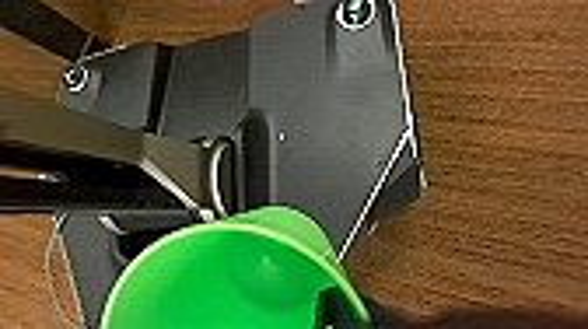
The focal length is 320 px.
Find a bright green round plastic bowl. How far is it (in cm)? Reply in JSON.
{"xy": [215, 271], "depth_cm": 16.7}
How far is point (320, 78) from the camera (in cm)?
46.0
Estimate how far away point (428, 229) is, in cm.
65.2
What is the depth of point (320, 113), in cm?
44.6
